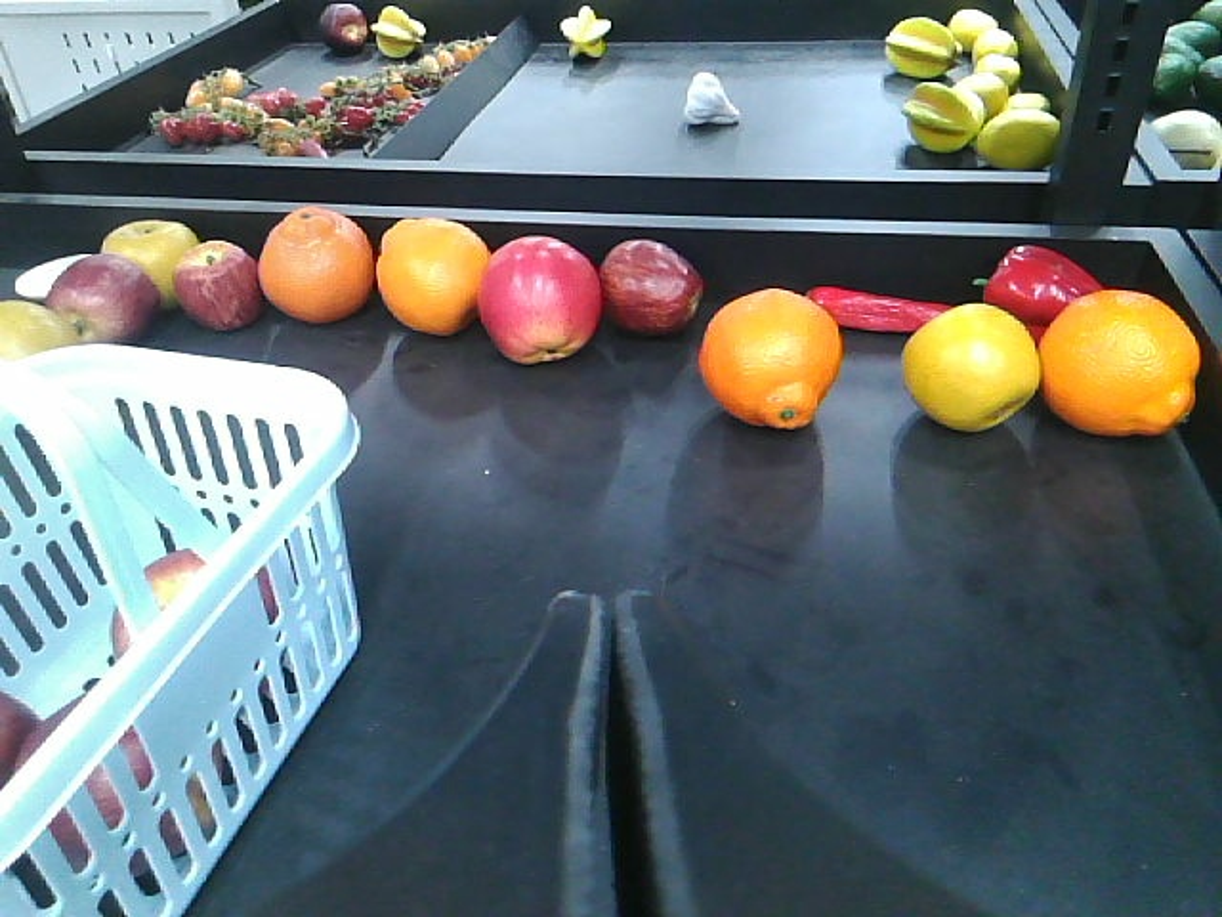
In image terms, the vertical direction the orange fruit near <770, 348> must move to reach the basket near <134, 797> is down.
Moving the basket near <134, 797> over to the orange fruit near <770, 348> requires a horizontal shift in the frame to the right.
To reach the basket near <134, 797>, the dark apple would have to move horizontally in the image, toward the left.
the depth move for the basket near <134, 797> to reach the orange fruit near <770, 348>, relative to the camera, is farther
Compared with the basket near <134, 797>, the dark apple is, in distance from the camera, farther.
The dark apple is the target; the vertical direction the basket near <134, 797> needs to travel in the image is up.
